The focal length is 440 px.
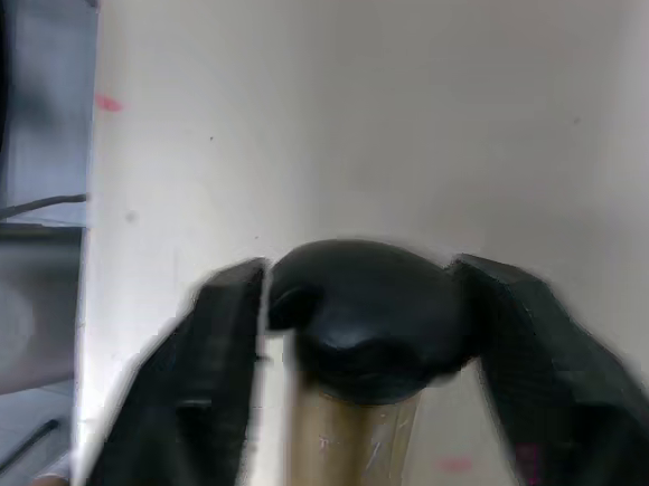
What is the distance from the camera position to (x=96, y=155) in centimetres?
13.9

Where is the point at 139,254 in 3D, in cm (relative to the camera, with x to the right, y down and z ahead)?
(-6.0, 0.4, 14.1)

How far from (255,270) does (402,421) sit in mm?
48

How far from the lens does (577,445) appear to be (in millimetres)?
61

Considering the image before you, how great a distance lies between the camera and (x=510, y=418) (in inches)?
2.81

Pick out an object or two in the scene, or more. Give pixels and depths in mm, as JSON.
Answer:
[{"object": "hand pump", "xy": [353, 345], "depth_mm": 75}]

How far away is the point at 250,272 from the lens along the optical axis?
0.083m

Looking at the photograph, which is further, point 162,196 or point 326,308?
point 162,196

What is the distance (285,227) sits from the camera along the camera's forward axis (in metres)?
0.133

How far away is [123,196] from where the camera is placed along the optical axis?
139 millimetres

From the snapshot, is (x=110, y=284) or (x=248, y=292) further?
(x=110, y=284)

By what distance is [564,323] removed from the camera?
6.8 cm

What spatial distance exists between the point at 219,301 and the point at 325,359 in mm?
21

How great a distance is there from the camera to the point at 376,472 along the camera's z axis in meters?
0.097

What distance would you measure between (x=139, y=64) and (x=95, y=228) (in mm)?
54

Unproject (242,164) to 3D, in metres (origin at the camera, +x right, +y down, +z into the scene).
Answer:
(-0.025, -0.024, 0.133)
